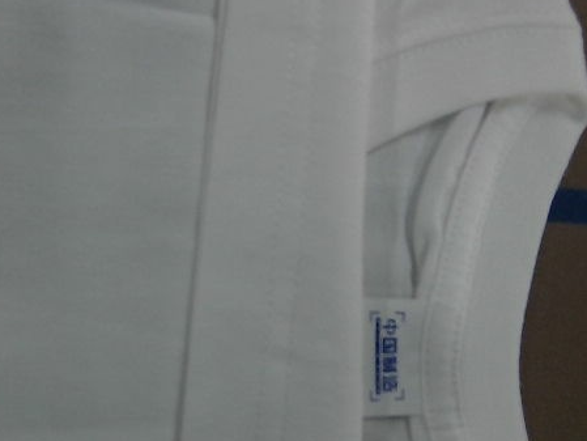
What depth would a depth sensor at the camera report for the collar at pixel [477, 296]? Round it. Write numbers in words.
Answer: sixteen centimetres
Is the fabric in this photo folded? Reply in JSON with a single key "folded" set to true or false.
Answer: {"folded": true}
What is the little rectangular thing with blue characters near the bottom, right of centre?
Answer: A clothing label
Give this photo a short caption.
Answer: Folded white garment, seen close up
